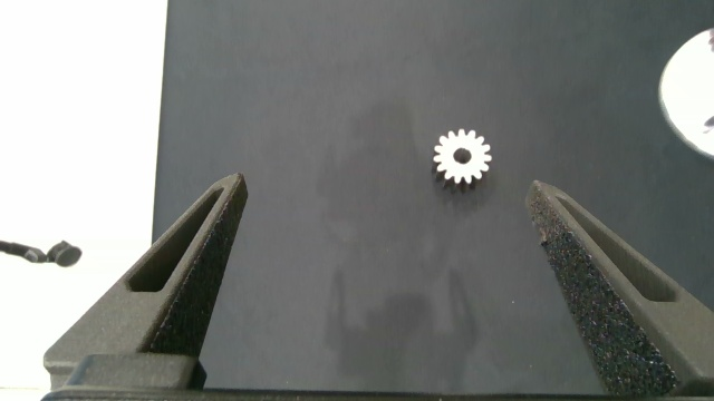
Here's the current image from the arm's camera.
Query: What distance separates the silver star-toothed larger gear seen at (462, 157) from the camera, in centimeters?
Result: 33.9
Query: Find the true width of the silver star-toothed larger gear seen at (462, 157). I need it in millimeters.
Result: 49
